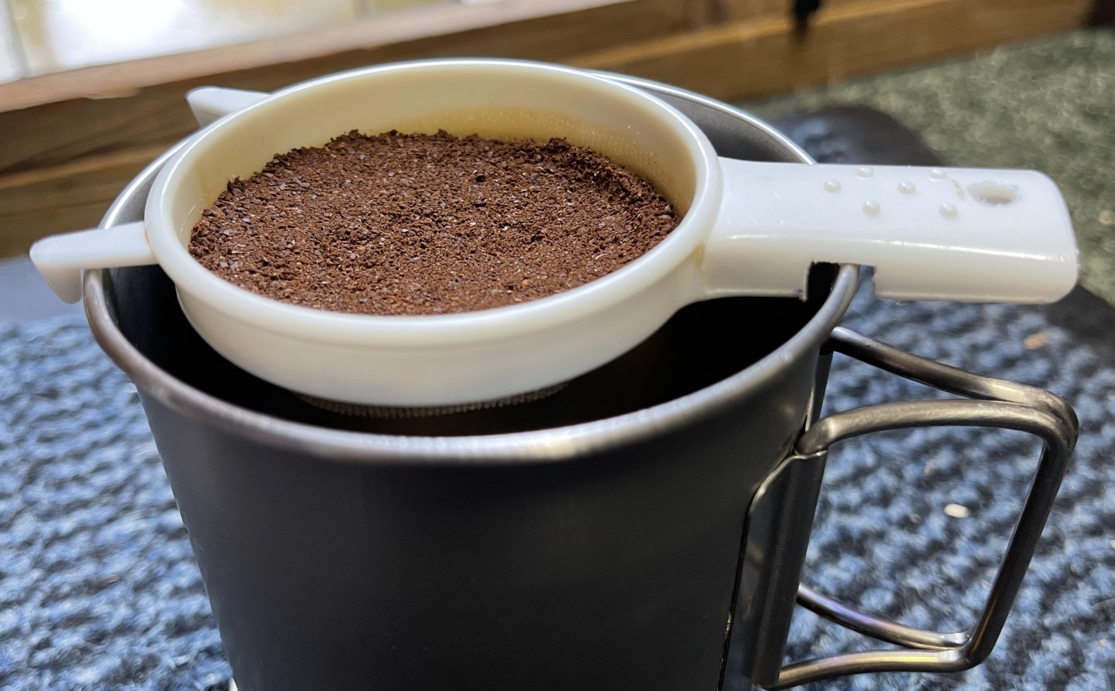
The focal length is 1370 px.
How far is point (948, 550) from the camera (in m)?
0.23
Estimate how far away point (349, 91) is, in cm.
19.1
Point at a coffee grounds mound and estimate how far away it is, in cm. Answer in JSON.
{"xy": [427, 222], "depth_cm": 18.0}
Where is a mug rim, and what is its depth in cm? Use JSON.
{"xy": [463, 446], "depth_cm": 14.0}
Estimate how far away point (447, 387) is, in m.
0.15
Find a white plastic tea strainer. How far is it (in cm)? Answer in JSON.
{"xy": [601, 310], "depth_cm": 15.2}
